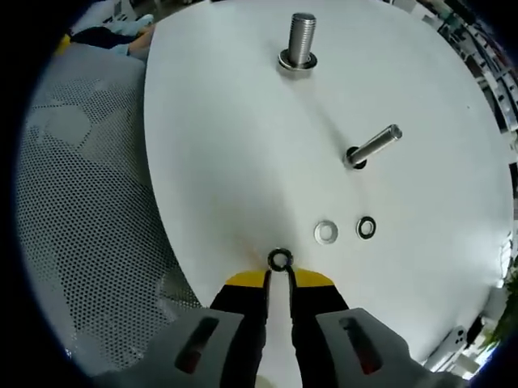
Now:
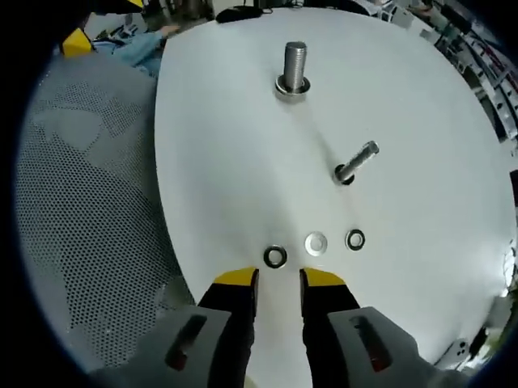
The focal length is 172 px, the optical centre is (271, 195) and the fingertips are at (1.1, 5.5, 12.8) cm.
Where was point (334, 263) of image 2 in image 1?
[343, 254]
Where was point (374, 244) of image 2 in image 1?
[384, 232]
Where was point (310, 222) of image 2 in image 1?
[319, 210]
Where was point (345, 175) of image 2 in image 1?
[357, 159]
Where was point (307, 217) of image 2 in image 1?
[315, 204]
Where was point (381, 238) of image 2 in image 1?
[391, 226]
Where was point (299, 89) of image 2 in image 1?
[305, 64]
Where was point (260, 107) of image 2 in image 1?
[261, 84]
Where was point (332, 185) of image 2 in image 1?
[342, 169]
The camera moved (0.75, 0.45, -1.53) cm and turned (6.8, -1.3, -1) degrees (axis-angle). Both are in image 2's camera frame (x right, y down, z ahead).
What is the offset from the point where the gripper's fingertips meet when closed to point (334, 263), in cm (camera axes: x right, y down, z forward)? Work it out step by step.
In image 1: (343, 254)
Lens distortion: too large to triangulate
Depth by eye ≈ 13.5 cm
Right of the camera ≈ 5.5 cm
Down from the camera ≈ 6.0 cm
From the fingertips = (right, down, depth) − fingertips = (5.5, 6.0, 13.5) − (1.1, 5.5, 12.8) = (4.4, 0.5, 0.7) cm
If I closed now, would that point be between the fingertips? maybe
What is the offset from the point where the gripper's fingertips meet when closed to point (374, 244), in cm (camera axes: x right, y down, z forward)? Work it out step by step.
In image 1: (384, 232)
Lens distortion: too large to triangulate
Depth by eye ≈ 13.7 cm
Right of the camera ≈ 9.7 cm
Down from the camera ≈ 4.7 cm
From the fingertips = (right, down, depth) − fingertips = (9.7, 4.7, 13.7) − (1.1, 5.5, 12.8) = (8.6, -0.8, 0.9) cm
If I closed now, would that point be between the fingertips? no
